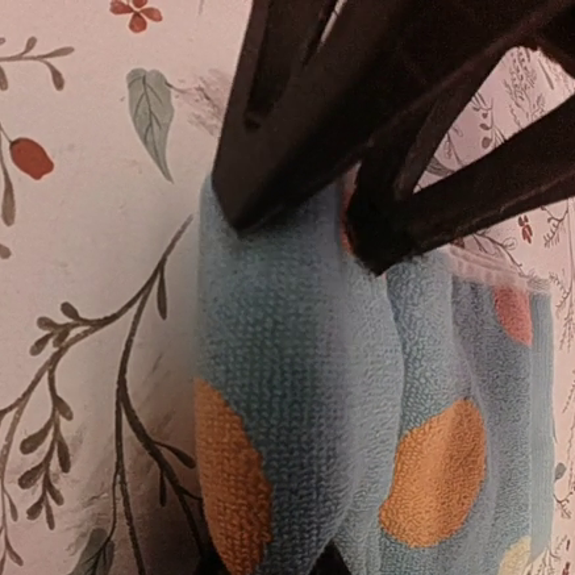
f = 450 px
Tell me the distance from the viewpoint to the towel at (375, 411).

Approximately 0.096 metres

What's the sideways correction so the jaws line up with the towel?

Right by 0.023 metres

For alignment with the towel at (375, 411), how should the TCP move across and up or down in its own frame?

Right by 0.023 metres and up by 0.026 metres

